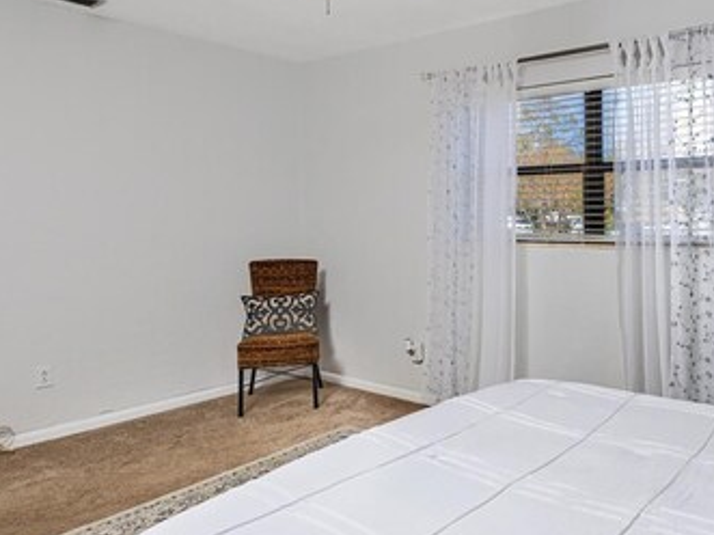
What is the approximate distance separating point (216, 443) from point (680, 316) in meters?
2.64

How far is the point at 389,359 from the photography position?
431cm

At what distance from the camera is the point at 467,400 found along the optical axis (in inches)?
83.8

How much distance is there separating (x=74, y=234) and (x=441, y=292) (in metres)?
2.30

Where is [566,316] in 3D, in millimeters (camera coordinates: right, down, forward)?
(1267, 291, 3336)

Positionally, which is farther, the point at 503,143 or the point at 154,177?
the point at 154,177

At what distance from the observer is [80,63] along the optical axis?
12.5ft

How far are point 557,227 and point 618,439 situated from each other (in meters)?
1.92

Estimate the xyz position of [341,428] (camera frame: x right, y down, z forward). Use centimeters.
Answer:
(-6, 96, 357)

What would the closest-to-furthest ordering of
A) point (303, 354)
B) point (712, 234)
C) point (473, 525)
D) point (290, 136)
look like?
point (473, 525) → point (712, 234) → point (303, 354) → point (290, 136)

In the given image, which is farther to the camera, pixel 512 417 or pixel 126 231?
pixel 126 231

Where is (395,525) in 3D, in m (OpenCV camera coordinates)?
(0.09, 0.56, 1.27)

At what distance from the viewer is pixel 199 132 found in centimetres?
433

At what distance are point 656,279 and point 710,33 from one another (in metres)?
1.26

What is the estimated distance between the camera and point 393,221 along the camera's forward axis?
13.9 feet

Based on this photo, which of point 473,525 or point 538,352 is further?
point 538,352

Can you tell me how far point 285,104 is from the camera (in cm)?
478

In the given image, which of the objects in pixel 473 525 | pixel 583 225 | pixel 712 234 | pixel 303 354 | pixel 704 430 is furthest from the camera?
pixel 303 354

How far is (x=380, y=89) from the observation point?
4.24m

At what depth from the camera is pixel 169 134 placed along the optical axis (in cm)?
418

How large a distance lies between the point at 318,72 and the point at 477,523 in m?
4.07

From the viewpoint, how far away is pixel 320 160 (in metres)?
4.75

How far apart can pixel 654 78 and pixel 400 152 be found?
1.82 metres
